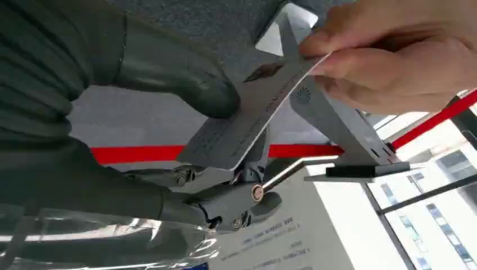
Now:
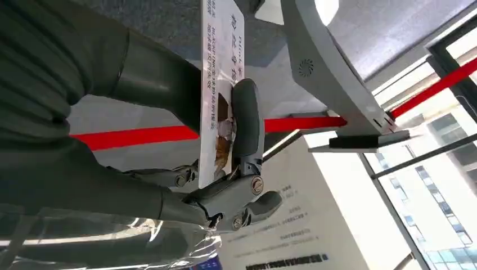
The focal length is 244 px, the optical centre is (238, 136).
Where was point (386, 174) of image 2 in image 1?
[393, 209]
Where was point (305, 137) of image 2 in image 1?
[307, 167]
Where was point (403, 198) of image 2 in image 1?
[415, 238]
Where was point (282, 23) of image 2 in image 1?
[281, 54]
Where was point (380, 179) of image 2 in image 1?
[387, 215]
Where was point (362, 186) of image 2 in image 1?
[367, 219]
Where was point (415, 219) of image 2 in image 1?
[427, 261]
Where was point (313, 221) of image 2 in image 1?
[316, 258]
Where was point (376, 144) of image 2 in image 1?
[373, 173]
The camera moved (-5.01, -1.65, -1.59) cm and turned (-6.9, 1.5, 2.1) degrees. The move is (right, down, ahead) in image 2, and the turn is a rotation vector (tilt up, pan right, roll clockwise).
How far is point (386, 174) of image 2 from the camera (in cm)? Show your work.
Same point in image 1: (393, 209)
Lens distortion: small
Without the rotation = (393, 209) rotated by (6.9, -1.5, -2.1) degrees = (382, 172)
Parallax in x = 382 - 386 = -4 px, too small to triangulate
Depth by eye: about 331.9 cm
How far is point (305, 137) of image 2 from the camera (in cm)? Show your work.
Same point in image 1: (307, 167)
Lens distortion: small
Without the rotation = (307, 167) rotated by (6.9, -1.5, -2.1) degrees = (300, 135)
Parallax in x = 300 - 305 = -5 px, too small to triangulate
Depth by eye: about 310.2 cm
